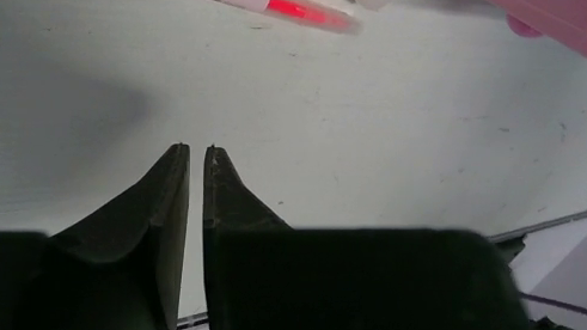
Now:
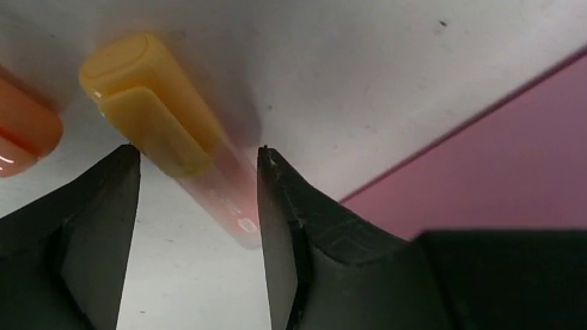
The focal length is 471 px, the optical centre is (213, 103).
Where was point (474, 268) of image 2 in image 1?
on the gripper
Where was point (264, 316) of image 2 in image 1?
[395, 167]
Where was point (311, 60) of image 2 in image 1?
out of view
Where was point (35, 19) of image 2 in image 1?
out of view
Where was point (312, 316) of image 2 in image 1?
on the gripper
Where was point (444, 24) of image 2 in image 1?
out of view
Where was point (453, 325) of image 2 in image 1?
on the gripper
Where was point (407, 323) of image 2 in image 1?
on the gripper
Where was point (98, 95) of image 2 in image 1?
out of view
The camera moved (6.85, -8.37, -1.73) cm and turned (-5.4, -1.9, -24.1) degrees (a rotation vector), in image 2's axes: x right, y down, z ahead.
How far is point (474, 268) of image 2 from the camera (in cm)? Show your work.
Same point in image 1: it moves with the camera, so can't triangulate
Depth ≈ 3.3 cm
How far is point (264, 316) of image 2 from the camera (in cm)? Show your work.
Same point in image 1: (395, 167)
Lens distortion: small
With the camera's turn undone = (395, 167) rotated by (5.4, 1.9, 24.1) degrees = (377, 196)
Disparity in y = 196 - 316 = -120 px
Pixels from centre = 196 - 103 = 93 px
Depth = (focal length * move down - pixels from centre * move ahead) / disparity = (471 * (-8.37) - 93 * (-1.73)) / (-120) = (-3942.27 - (-160.89)) / (-120) = -3781.38 / (-120) = 31.5 cm
